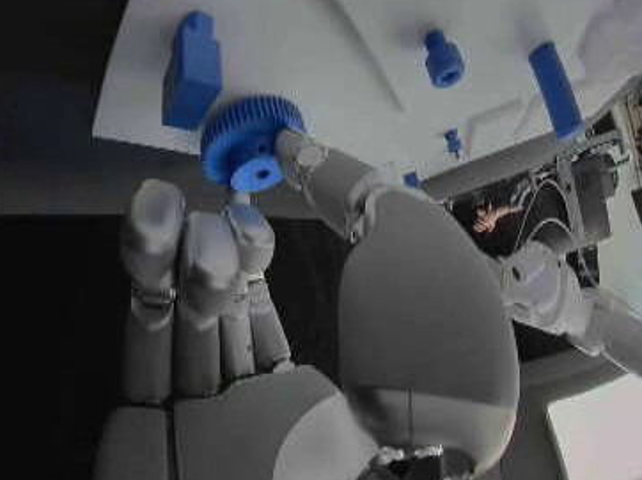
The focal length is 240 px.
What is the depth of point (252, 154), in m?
0.120
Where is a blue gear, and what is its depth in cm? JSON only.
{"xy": [238, 147], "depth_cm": 12.3}
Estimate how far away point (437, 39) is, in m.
0.065
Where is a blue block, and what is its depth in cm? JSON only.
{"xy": [194, 77], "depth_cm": 5.6}
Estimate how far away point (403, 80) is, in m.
0.094
